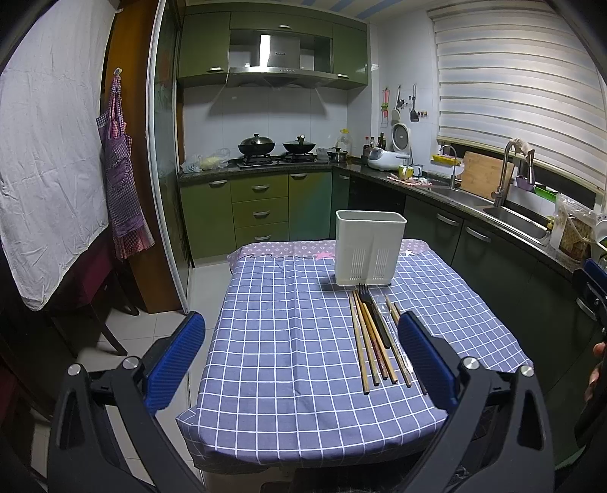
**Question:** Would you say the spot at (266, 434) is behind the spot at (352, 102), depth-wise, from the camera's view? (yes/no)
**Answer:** No.

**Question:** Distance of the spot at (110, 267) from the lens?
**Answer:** Approx. 3.5 ft.

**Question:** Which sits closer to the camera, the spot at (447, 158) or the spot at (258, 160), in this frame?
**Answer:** The spot at (447, 158).

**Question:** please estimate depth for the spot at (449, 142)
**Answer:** Approx. 4.6 ft.

